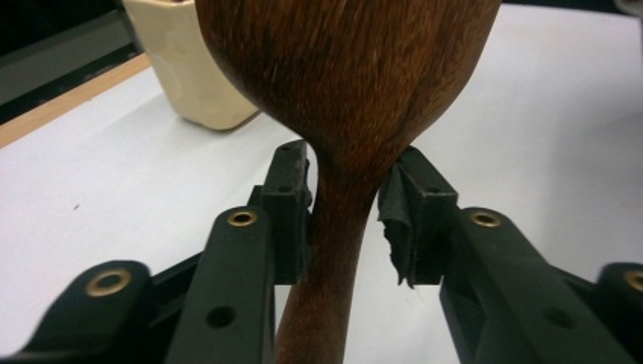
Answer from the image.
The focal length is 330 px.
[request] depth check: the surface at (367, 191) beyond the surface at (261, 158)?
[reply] No
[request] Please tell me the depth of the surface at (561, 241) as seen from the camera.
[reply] Roughly 19.4 centimetres
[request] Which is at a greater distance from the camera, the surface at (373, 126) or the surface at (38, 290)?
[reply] The surface at (38, 290)
